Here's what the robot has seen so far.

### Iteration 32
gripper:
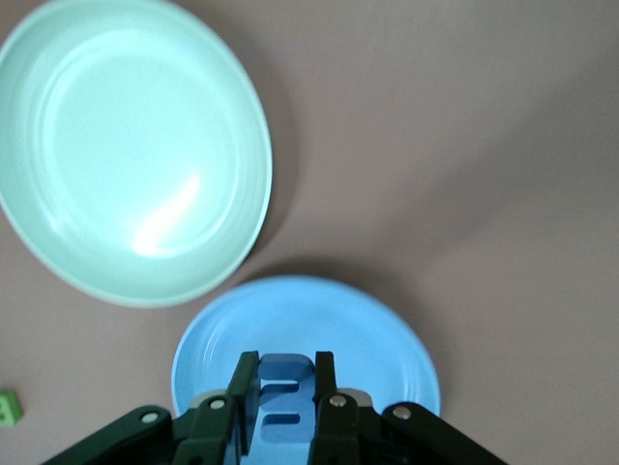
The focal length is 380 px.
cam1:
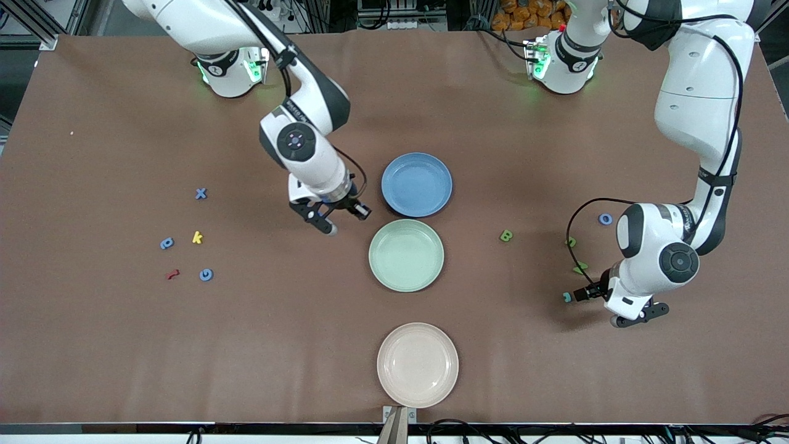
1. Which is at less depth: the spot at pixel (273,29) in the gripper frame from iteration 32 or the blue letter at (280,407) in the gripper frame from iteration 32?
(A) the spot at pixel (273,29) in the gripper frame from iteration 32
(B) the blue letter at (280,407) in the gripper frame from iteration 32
(B)

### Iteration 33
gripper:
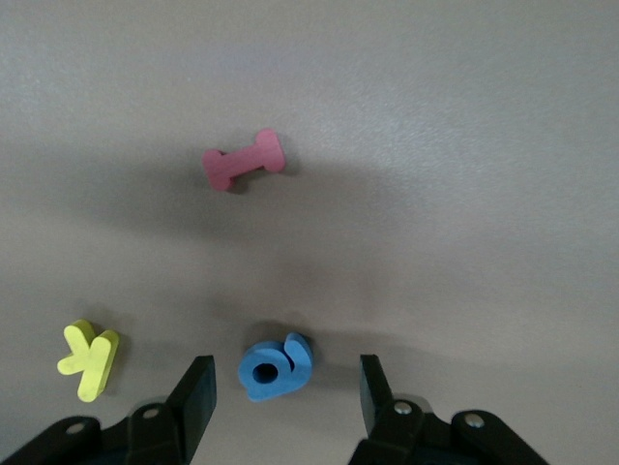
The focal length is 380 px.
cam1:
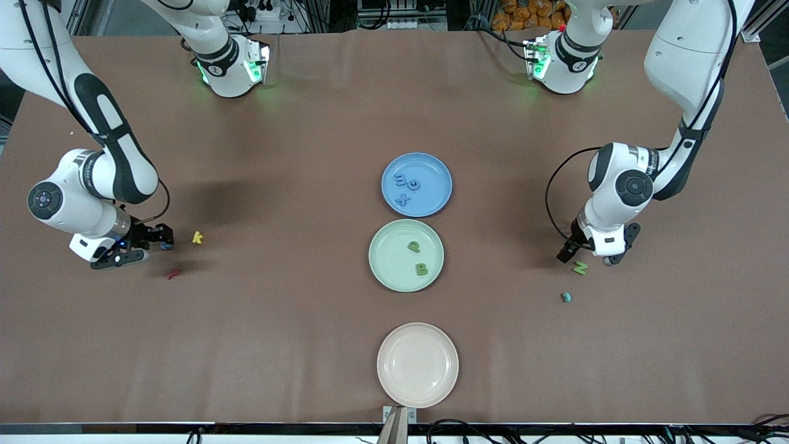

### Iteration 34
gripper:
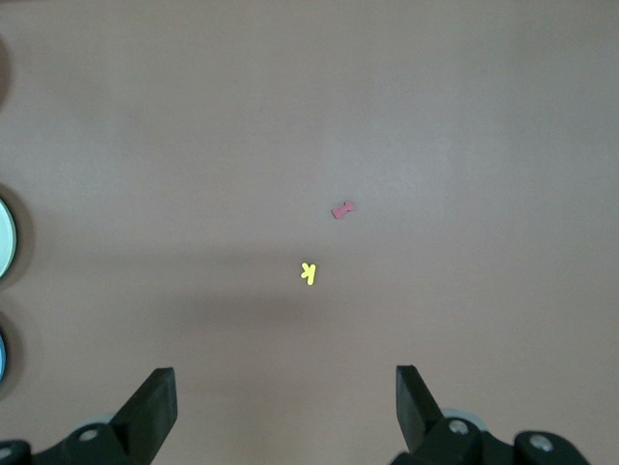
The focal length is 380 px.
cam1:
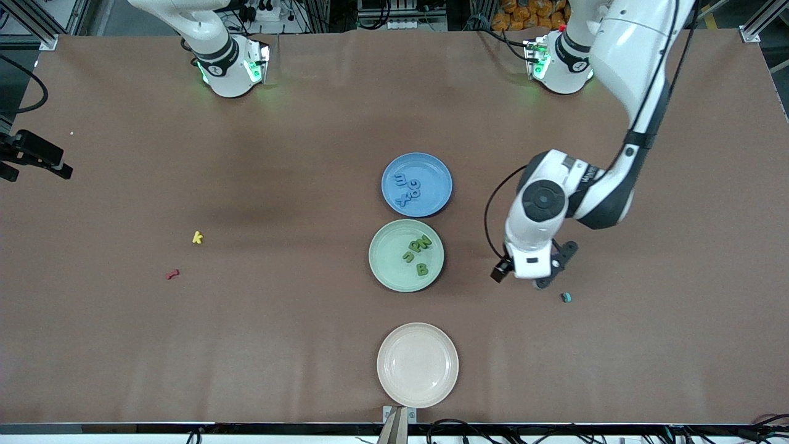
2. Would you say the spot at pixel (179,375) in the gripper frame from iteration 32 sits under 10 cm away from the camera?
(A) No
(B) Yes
(A)
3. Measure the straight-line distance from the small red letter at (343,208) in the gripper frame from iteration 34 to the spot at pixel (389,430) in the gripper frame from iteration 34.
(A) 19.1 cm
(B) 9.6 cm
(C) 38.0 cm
(C)
